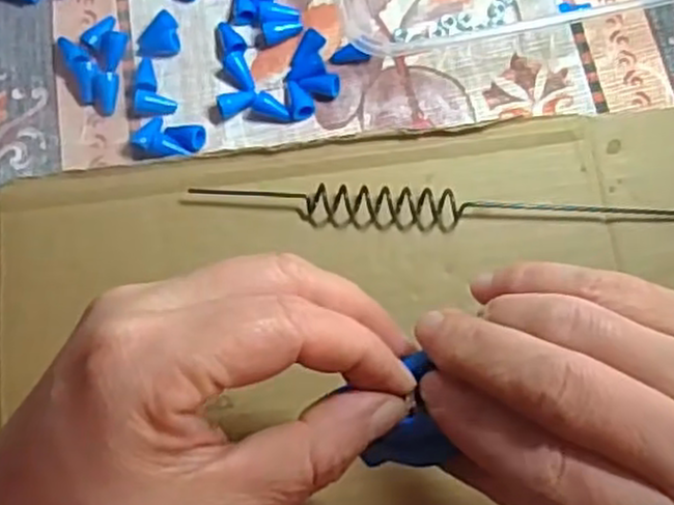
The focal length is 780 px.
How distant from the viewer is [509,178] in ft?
0.99

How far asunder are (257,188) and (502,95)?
0.11 meters

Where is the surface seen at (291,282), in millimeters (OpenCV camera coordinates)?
(-11, 7, 209)

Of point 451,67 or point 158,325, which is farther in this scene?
point 451,67

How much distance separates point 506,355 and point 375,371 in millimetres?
34

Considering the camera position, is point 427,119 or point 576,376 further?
point 427,119

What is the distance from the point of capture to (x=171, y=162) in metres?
0.31

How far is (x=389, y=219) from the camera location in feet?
0.99

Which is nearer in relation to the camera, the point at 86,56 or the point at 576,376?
the point at 576,376

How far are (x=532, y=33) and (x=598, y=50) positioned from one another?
0.03 meters

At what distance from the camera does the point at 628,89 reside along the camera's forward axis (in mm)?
310

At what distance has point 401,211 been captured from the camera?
11.90 inches

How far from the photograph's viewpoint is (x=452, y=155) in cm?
30.6

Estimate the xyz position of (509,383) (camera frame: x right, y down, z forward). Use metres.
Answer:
(0.041, 0.030, 0.187)

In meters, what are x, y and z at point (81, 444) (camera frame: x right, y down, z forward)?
(-0.056, 0.041, 0.182)

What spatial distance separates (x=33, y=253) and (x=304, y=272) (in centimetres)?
14.6

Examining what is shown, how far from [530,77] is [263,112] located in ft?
0.36

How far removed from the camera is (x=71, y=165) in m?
0.32

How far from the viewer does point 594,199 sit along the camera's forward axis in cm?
30.0

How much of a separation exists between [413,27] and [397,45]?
0.01 m

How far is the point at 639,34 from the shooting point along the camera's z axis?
1.030 feet
